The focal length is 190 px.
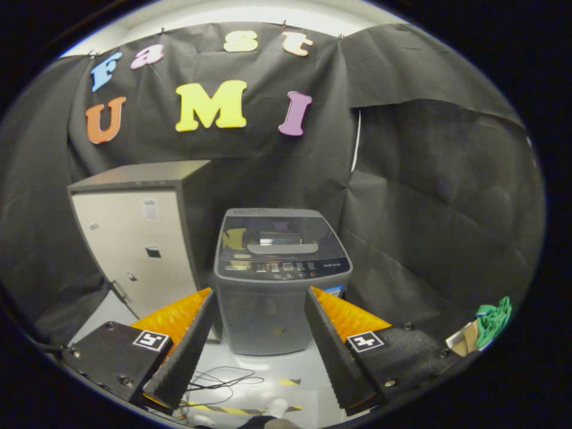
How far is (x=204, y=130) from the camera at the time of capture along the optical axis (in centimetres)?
79.5

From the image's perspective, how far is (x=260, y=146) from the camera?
910 mm

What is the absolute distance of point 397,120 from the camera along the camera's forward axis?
0.640m

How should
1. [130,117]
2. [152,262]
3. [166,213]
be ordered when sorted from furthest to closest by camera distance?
[130,117], [152,262], [166,213]

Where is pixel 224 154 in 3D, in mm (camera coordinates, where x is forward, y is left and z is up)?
(883, 298, 346)

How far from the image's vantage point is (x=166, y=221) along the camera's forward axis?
1.190 ft

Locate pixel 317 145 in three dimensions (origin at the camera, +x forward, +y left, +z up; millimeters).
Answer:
(978, -179, 433)

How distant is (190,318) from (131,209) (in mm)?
380

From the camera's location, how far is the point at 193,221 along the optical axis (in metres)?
0.436

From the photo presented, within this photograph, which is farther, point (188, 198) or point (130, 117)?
point (130, 117)

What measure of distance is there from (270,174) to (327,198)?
34.6cm

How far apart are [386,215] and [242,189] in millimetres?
743

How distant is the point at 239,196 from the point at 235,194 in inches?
1.12

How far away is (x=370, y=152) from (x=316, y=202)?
441 millimetres

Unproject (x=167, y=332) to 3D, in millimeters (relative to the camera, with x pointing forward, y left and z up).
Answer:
(71, 64, -76)

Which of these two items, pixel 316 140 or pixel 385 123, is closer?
pixel 385 123

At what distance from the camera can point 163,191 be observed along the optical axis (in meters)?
0.329

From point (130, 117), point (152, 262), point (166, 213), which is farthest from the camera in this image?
point (130, 117)

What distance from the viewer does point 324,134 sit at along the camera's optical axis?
0.940 metres

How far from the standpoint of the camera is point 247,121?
2.734 ft

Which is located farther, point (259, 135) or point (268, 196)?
point (268, 196)

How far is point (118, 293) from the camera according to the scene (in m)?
0.433

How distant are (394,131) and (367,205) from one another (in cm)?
45.0
